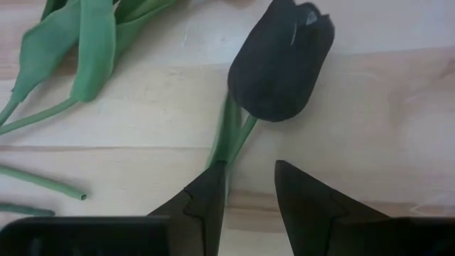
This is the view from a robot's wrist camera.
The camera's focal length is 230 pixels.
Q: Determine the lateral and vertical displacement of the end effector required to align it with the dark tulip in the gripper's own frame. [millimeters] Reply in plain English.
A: 9 millimetres right and 50 millimetres up to line up with the dark tulip.
